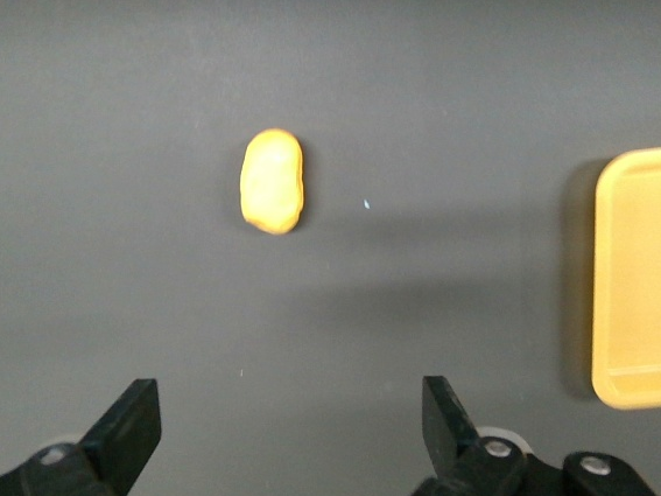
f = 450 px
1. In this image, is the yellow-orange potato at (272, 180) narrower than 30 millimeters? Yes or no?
no
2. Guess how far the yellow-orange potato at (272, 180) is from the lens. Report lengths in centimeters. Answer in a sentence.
The depth of the yellow-orange potato at (272, 180) is 40 centimeters.
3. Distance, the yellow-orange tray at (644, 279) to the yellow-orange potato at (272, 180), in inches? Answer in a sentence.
The actual distance between the yellow-orange tray at (644, 279) and the yellow-orange potato at (272, 180) is close to 15 inches.
